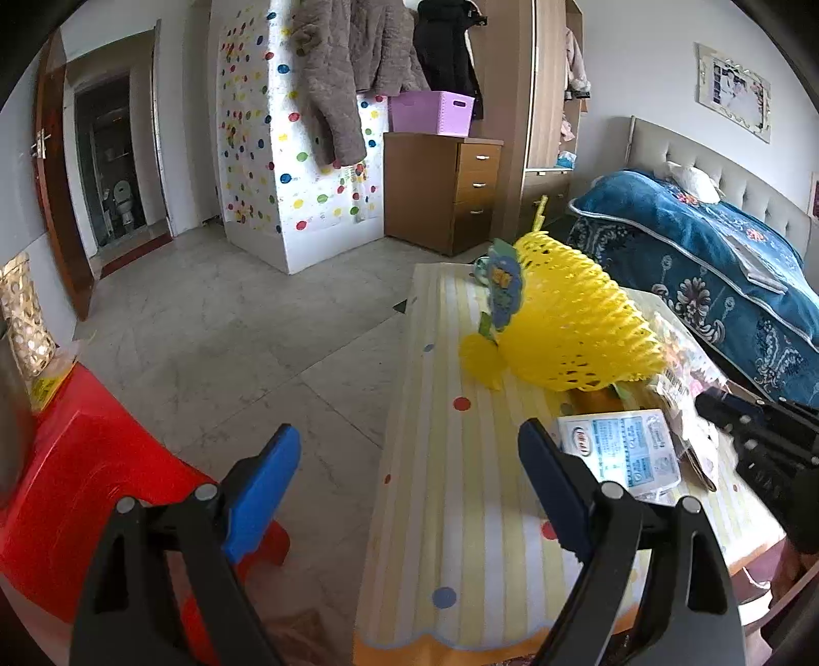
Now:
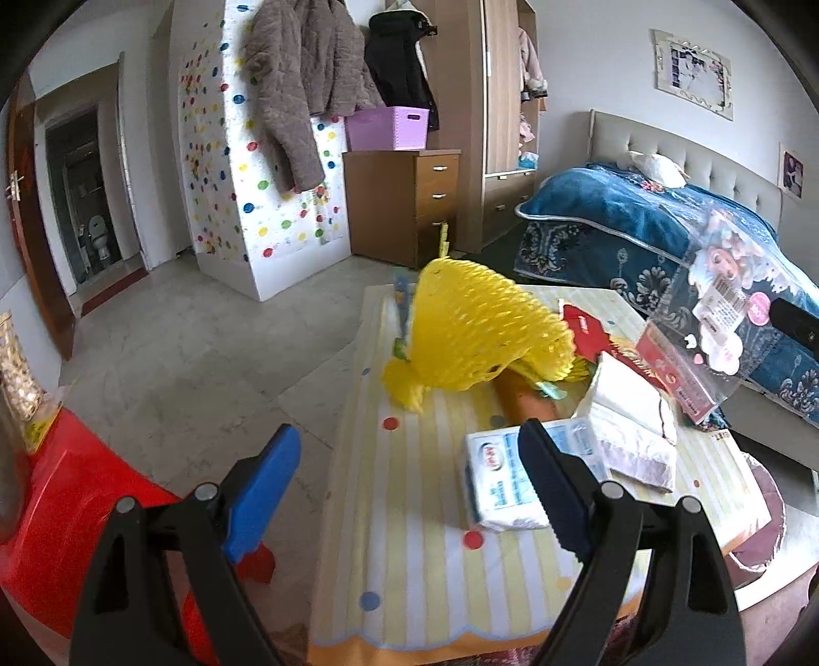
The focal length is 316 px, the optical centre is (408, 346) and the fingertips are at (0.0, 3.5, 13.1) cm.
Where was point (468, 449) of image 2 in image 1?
[560, 433]
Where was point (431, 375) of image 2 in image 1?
[521, 354]
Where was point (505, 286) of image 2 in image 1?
[603, 276]
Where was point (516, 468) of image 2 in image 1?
[601, 455]
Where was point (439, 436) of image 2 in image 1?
[513, 420]
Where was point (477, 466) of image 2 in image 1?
[570, 451]
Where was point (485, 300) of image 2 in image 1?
[585, 288]
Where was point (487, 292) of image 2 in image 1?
[587, 279]
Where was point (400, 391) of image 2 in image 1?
[480, 369]
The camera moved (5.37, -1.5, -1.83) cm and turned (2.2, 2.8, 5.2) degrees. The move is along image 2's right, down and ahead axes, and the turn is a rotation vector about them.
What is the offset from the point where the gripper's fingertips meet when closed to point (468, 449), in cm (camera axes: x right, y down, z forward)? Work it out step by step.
In image 1: (560, 433)
Lens distortion: too large to triangulate
Depth: about 20.1 cm
Right of the camera: about 4.0 cm
Down from the camera: about 6.9 cm
Offset = (right, down, depth) - fingertips = (4.0, 6.9, 20.1) - (0.0, 3.5, 13.1) = (4.0, 3.4, 7.0) cm
Would the fingertips close on that exact spot? no
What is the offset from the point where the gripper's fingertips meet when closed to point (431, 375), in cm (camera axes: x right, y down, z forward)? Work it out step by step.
In image 1: (521, 354)
Lens distortion: small
Without the rotation = (521, 354) rotated by (-2.2, -2.8, -5.2) degrees = (505, 356)
Disparity in x = 505 - 431 = 74 px
Pixels from centre = 505 - 408 = 97 px
Depth = (focal length * move right - pixels from centre * move ahead) / disparity = (316 * 5.37 - 97 * (-1.83)) / 74 = (1696.92 - (-177.51)) / 74 = 1874.43 / 74 = 25.3 cm
Right of the camera = (x - centre x) * depth / focal length = (431 - 408) * 25.3 / 316 = 1.8 cm
Down from the camera = (y - centre y) * depth / focal length = (375 - 346) * 25.3 / 316 = 2.3 cm
Offset = (right, down, depth) - fingertips = (1.8, 2.3, 25.3) - (0.0, 3.5, 13.1) = (1.8, -1.2, 12.2) cm
Would the fingertips close on that exact spot? no
